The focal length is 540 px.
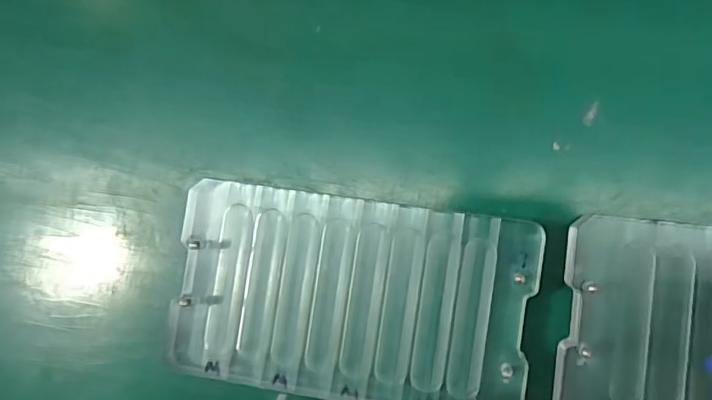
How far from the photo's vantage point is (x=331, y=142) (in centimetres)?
20.0

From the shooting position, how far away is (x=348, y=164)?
0.198 m

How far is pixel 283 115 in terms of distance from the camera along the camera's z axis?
20.5 centimetres

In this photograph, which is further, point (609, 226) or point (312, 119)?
point (312, 119)

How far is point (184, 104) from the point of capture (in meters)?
0.213

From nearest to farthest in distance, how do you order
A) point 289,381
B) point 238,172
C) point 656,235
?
point 656,235 < point 289,381 < point 238,172

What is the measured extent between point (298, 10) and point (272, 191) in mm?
70

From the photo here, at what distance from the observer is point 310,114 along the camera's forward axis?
203 millimetres

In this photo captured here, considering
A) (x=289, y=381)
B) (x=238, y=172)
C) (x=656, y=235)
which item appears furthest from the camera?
(x=238, y=172)

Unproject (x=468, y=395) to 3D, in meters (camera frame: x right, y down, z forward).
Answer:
(0.037, 0.064, 0.171)

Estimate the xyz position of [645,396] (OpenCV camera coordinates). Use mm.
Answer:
(91, 62, 159)

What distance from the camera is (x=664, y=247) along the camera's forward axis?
0.162m

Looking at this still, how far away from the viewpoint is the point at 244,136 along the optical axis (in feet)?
0.679

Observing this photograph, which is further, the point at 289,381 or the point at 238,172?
the point at 238,172

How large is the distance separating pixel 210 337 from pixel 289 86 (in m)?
0.095

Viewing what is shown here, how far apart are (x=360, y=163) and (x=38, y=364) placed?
0.475ft

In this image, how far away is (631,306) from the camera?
163 mm

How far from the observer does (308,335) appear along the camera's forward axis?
186mm

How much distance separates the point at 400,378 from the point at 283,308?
1.85 inches

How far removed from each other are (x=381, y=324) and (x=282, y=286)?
0.037m

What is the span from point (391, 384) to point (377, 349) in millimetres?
12

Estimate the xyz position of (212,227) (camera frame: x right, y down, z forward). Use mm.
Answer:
(-50, 10, 195)
